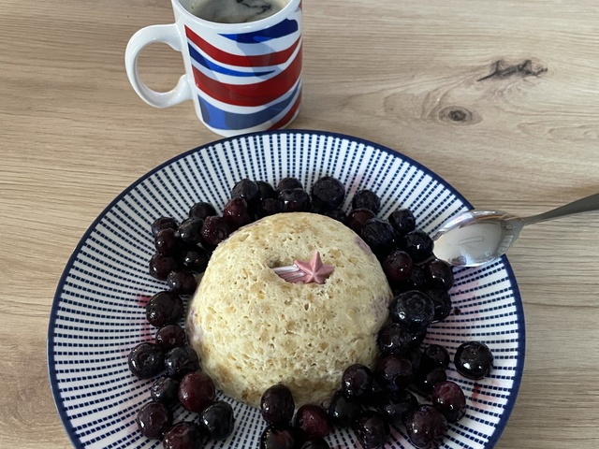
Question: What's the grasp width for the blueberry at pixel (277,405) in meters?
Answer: 0.015 metres

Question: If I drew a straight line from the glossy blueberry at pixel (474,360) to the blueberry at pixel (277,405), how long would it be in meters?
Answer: 0.092 metres

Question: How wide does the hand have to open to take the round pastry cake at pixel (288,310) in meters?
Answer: 0.095 metres

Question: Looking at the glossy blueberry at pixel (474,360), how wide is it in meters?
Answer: 0.018 metres

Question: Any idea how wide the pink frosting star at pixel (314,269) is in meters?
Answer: 0.019 metres

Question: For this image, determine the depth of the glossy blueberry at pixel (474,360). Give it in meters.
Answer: 0.409 metres

